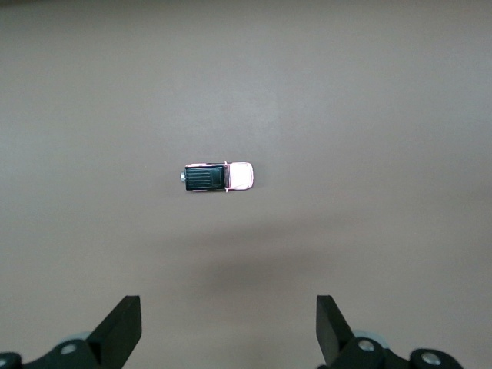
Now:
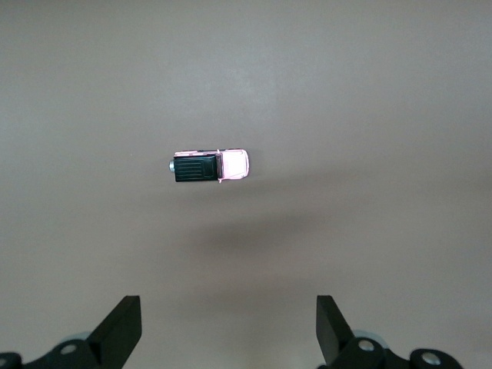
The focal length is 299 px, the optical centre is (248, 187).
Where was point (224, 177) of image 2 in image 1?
[231, 186]
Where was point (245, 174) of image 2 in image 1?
[250, 185]
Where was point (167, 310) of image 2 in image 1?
[172, 317]
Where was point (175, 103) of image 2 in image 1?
[188, 120]
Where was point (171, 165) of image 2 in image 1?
[182, 175]
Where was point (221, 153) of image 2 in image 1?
[228, 165]
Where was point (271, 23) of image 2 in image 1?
[274, 53]
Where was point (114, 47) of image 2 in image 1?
[137, 72]
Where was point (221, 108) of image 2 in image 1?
[228, 126]
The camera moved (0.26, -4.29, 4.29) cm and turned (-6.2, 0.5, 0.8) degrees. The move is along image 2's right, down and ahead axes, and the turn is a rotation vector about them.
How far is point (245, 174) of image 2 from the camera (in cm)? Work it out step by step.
Match in image 1: (250, 185)
Lens distortion: small
Corrected for the turn = (250, 185) rotated by (6.2, -0.5, -0.8) degrees = (247, 152)
Disparity in y = 152 - 174 = -22 px
Pixels from centre = 152 - 187 = -35 px
Depth = (focal length × move down - pixels from centre × move ahead) / disparity = (299 × (-4.29) - (-35) × 4.29) / (-22) = (-1282.71 - (-150.15)) / (-22) = -1132.56 / (-22) = 51.5 cm
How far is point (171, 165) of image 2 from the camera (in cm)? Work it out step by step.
Match in image 1: (182, 175)
Lens distortion: small
Corrected for the turn = (182, 175) rotated by (6.2, -0.5, -0.8) degrees = (178, 143)
Disparity in y = 143 - 165 = -22 px
Pixels from centre = 143 - 187 = -44 px
Depth = (focal length × move down - pixels from centre × move ahead) / disparity = (299 × (-4.29) - (-44) × 4.29) / (-22) = (-1282.71 - (-188.76)) / (-22) = -1093.95 / (-22) = 49.7 cm
